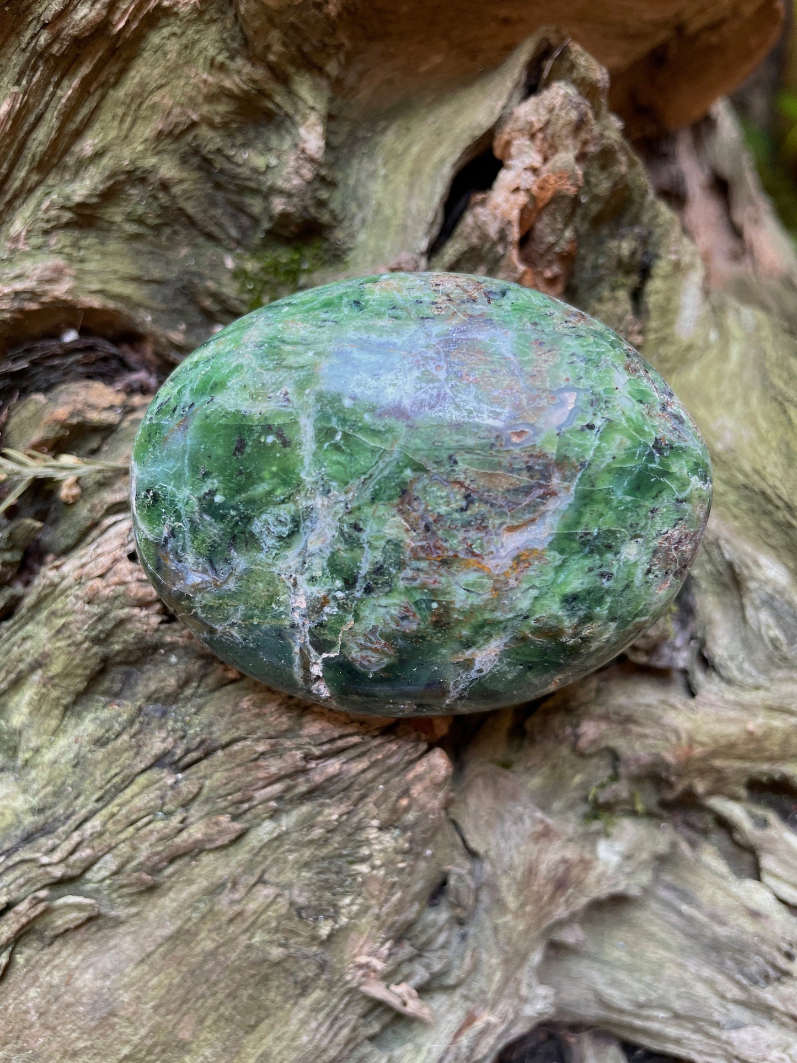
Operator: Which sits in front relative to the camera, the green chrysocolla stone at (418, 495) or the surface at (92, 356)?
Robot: The green chrysocolla stone at (418, 495)
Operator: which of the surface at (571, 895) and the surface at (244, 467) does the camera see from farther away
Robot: The surface at (571, 895)
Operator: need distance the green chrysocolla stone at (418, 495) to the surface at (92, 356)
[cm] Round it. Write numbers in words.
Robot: Seven centimetres
